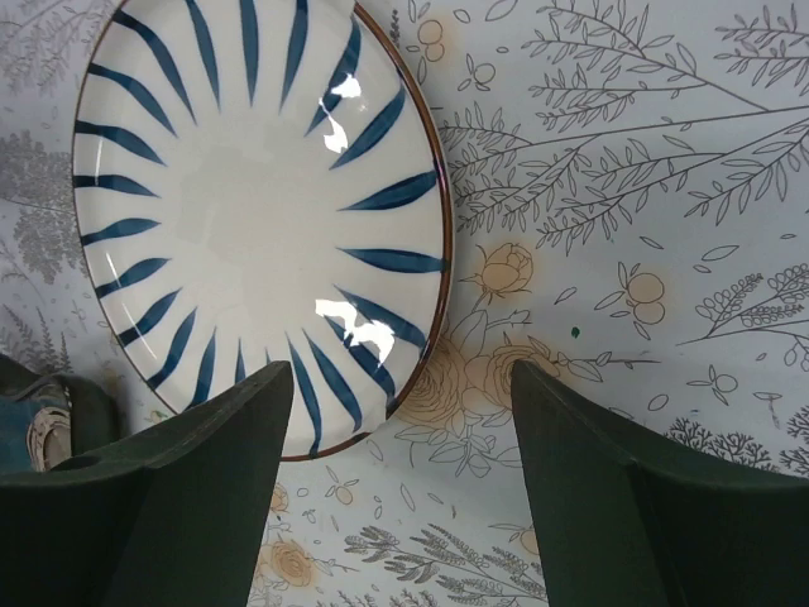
Centering the tool tip on the plate at pixel (266, 209) calls for a sideways translation of 2.2 inches left.
Relative to the camera, the plate at pixel (266, 209) sits at a depth of 8.1 inches.
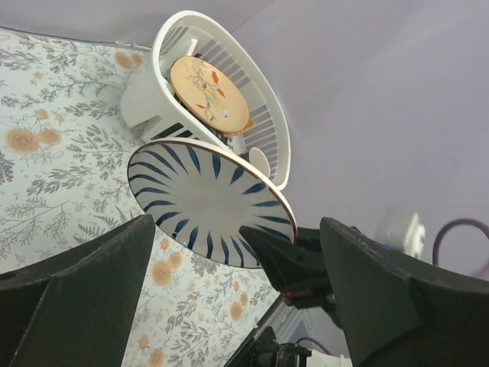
Centering the tool tip on the plate at pixel (201, 193) calls for a sideways translation of 1.6 inches left.
Relative to the camera, the plate at pixel (201, 193) sits at a depth of 13.0 inches.
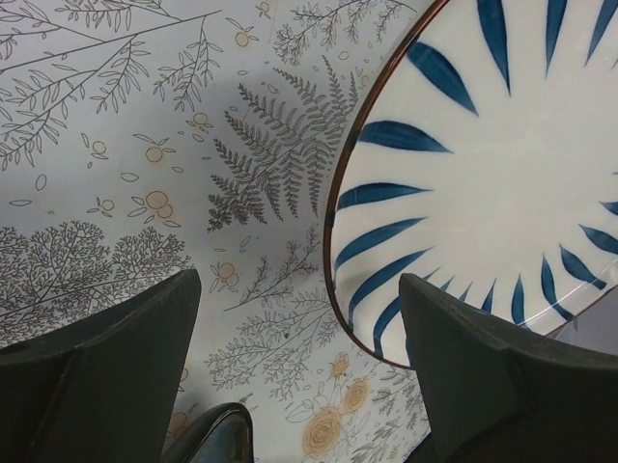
Centering the tool tip on the plate at pixel (475, 180) calls for a sideways translation of 2.8 inches right.
Relative to the camera, the plate at pixel (475, 180) sits at a depth of 6.0 inches.
